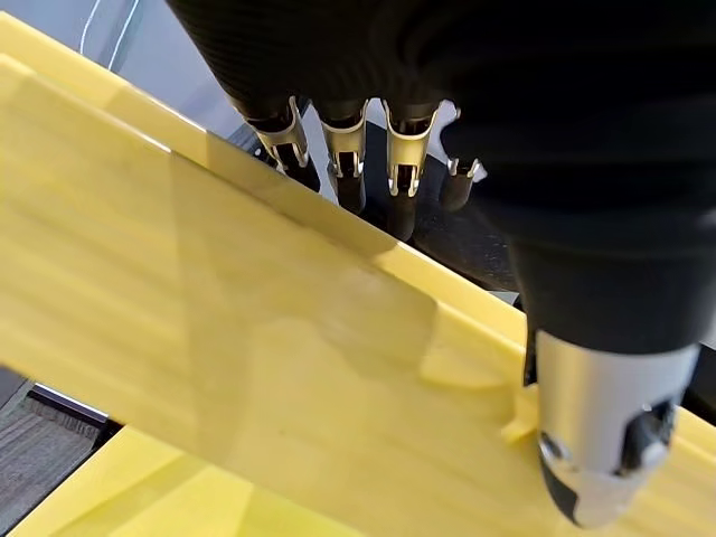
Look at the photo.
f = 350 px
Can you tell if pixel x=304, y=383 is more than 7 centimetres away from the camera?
Yes
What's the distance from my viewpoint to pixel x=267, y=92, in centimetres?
8.4
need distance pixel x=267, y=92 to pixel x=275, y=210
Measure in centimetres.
2.8
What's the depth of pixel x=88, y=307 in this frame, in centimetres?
9.3
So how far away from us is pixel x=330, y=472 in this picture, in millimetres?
106
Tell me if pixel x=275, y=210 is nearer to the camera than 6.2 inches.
Yes
